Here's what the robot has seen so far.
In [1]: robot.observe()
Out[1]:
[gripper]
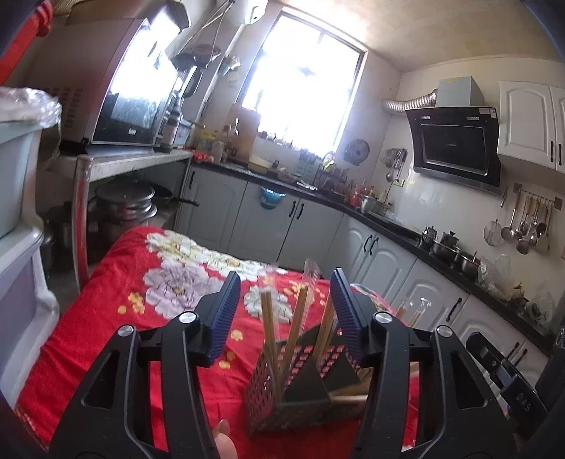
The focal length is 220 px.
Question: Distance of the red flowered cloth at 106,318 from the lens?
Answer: ~23.0 centimeters

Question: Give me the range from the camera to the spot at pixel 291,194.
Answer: ~158.7 centimeters

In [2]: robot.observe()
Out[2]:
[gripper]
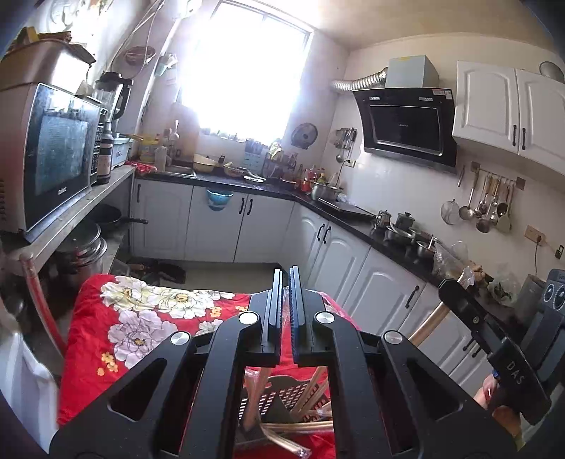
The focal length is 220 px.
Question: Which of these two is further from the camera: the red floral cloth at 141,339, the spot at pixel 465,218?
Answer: The spot at pixel 465,218

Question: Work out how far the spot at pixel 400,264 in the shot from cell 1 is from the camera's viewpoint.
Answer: ~111.3 centimeters

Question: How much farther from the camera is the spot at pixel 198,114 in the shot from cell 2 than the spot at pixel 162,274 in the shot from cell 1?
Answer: 129.6 centimeters

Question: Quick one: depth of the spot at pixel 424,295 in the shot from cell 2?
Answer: ~81.8 centimeters

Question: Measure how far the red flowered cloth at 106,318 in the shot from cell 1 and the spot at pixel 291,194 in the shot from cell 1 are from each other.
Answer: ~144.6 centimeters

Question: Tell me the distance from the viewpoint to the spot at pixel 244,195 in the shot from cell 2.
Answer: ~157.1 centimeters

